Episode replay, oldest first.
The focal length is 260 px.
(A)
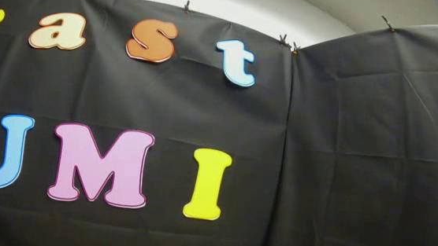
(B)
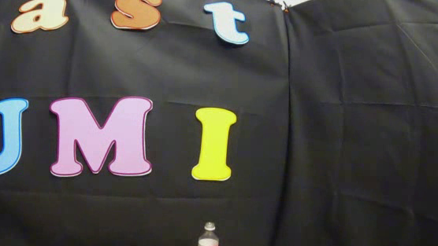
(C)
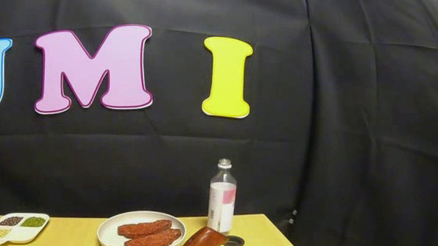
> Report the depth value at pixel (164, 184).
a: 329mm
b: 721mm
b
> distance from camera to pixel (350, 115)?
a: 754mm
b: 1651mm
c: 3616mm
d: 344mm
a
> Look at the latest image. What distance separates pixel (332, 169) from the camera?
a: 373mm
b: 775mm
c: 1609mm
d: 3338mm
b
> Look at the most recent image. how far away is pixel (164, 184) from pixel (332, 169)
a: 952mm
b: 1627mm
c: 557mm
c
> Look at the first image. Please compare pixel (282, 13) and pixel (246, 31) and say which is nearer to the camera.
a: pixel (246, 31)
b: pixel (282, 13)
a
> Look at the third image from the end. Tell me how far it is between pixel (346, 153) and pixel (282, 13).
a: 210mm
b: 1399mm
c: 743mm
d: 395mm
b
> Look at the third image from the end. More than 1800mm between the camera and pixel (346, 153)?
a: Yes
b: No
b
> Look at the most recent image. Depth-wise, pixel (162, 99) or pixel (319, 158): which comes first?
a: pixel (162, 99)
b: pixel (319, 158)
a
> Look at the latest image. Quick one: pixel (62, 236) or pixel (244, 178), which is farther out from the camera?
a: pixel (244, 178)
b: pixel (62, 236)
a
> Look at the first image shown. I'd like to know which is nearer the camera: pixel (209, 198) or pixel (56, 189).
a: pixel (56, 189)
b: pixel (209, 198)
a
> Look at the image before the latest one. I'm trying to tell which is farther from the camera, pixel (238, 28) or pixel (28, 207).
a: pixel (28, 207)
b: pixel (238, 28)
b
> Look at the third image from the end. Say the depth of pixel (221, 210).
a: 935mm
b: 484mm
a
